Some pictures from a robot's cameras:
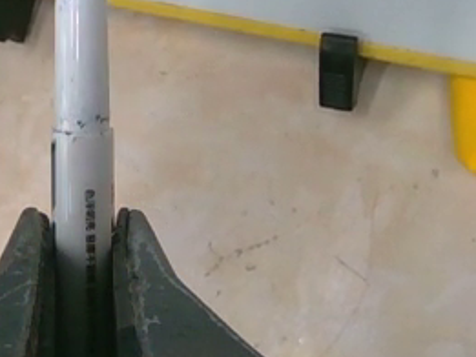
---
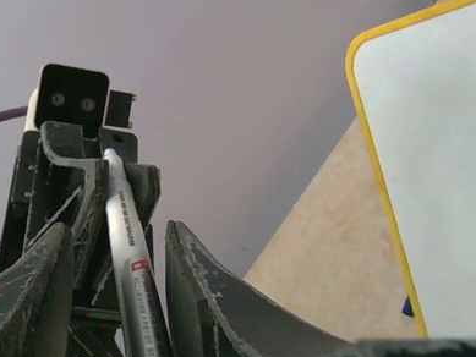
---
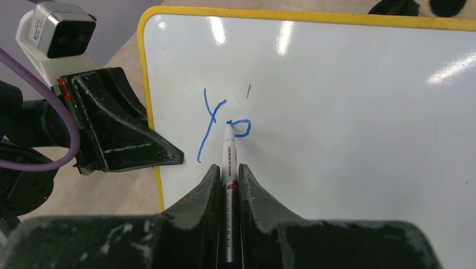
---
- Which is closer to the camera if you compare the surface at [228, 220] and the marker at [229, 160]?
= surface at [228, 220]
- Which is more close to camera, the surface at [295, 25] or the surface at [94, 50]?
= surface at [295, 25]
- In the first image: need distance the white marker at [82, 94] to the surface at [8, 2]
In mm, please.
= 243
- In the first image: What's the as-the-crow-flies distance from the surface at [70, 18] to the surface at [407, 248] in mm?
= 214
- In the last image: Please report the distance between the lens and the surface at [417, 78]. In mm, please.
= 139
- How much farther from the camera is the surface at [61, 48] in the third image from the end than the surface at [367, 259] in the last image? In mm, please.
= 87
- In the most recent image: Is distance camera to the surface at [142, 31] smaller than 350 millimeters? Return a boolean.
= true
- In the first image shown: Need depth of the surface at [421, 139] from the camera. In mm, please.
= 312
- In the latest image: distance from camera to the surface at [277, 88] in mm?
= 173
